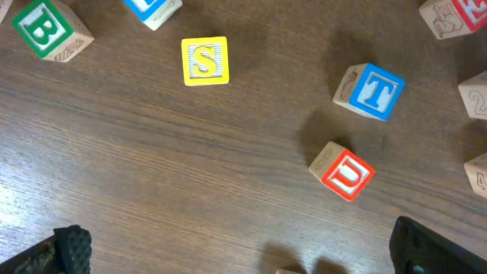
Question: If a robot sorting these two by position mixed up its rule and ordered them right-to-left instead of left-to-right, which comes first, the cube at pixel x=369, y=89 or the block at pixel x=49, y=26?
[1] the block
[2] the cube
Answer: 2

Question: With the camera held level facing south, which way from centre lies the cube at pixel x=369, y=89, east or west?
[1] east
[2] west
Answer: 2

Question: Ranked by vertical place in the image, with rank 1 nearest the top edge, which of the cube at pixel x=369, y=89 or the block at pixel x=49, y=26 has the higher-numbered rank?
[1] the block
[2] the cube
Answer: 2

